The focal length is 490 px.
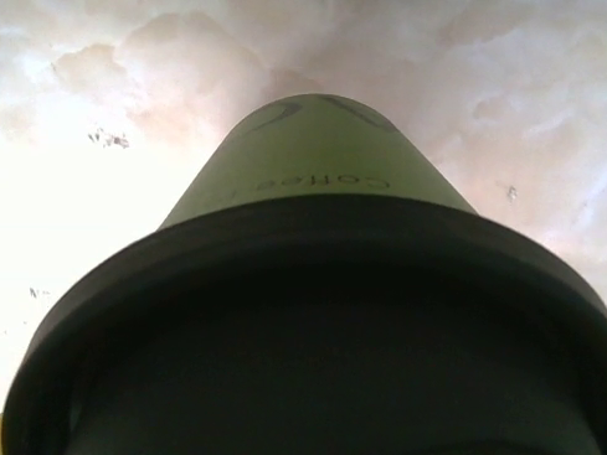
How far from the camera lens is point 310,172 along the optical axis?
76 mm

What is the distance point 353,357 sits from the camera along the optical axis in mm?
52

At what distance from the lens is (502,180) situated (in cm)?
18.1

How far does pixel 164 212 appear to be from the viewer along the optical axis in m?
0.188

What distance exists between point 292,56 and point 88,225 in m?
0.100

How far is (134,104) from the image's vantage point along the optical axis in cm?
16.9

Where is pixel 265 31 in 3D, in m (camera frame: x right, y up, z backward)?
(-0.012, 0.063, -0.158)

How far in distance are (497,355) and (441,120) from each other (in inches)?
5.09

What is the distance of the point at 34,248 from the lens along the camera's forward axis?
19.5 cm

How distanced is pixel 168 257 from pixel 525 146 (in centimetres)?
15.7

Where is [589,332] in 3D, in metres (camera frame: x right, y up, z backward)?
(0.037, -0.014, -0.060)

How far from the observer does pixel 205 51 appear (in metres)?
0.161

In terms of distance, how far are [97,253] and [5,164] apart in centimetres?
4.5

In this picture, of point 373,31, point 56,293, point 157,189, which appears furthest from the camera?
point 56,293

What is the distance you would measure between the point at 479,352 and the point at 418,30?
0.427 feet

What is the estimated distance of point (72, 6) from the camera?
6.12 inches

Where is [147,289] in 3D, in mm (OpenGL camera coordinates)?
(-18, -7, -57)

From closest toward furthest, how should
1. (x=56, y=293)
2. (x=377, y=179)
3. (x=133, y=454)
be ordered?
(x=133, y=454) < (x=377, y=179) < (x=56, y=293)

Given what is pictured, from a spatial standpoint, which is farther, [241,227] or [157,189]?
[157,189]

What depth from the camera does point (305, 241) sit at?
0.054m

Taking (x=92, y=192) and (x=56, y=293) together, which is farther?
(x=56, y=293)

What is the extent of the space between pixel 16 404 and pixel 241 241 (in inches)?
1.48

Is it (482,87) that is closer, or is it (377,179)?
(377,179)
